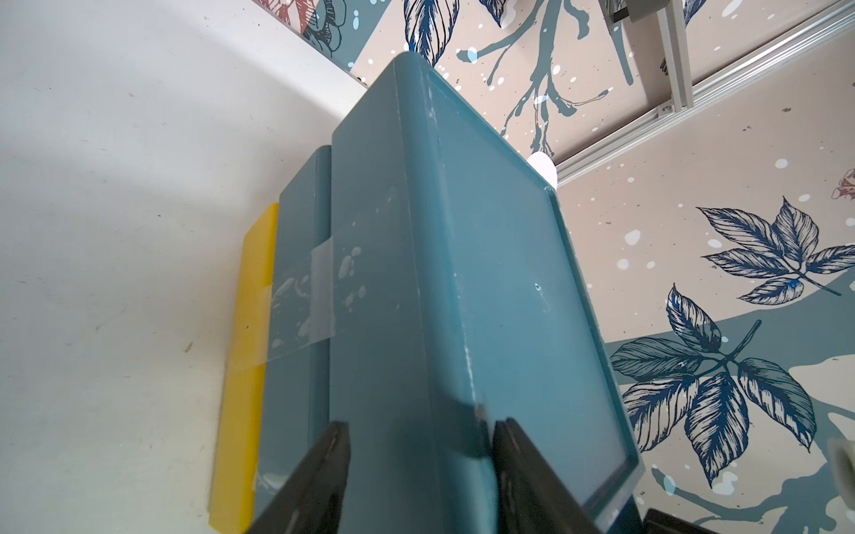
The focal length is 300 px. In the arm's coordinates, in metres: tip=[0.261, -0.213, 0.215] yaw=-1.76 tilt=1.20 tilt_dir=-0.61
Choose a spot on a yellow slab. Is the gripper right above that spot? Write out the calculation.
Yellow slab: pixel (233, 494)
Spot straight below the gripper: (422, 430)
Gap right in the picture ≈ 0.003 m
Gap up in the picture ≈ -0.025 m
Picture right, in the arm's axes = (cos(yaw), sin(yaw)) = (cos(-1.76), sin(-1.76)) = (-0.188, -0.982)
Picture up, in the arm's axes = (-sin(yaw), cos(yaw)) = (0.982, -0.188)
Move = gap right · picture right + gap up · picture up = 0.003 · (-0.188, -0.982) + (-0.025) · (0.982, -0.188) = (-0.025, 0.002) m
New position = tip + move = (0.261, -0.213) + (-0.025, 0.002) = (0.236, -0.211) m
Distance to move = √((-0.025)² + 0.002²) = 0.025 m
Lined up (within 0.02 m)? 0.025 ≥ 0.02, so no
